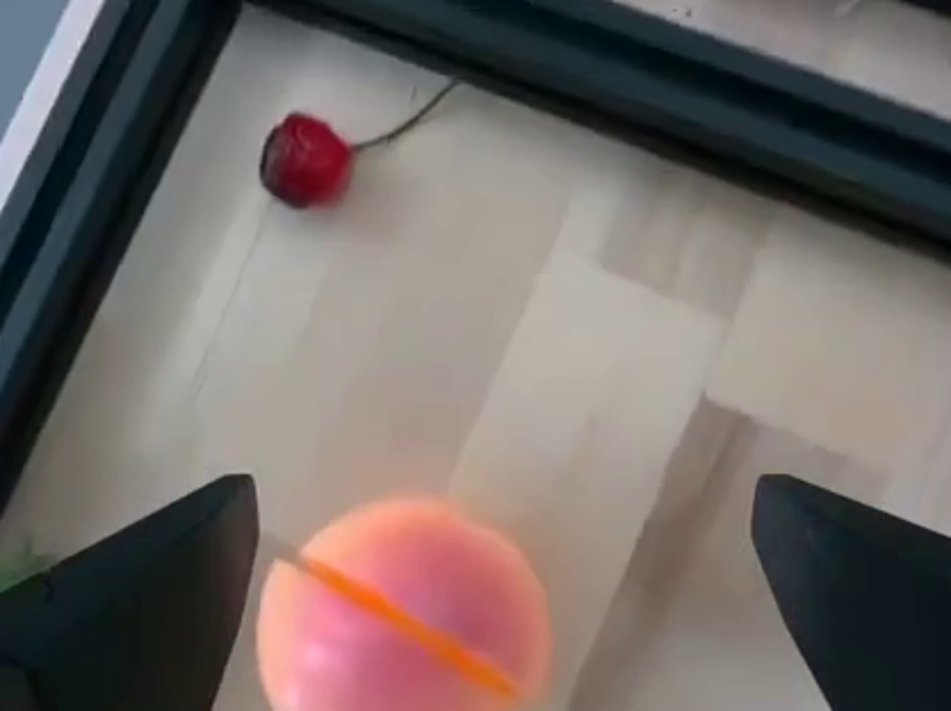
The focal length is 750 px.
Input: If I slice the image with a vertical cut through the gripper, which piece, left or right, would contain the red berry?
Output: left
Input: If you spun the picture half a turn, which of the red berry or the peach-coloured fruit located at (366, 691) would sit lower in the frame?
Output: the red berry
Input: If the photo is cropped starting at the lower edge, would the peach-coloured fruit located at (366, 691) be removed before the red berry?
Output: yes
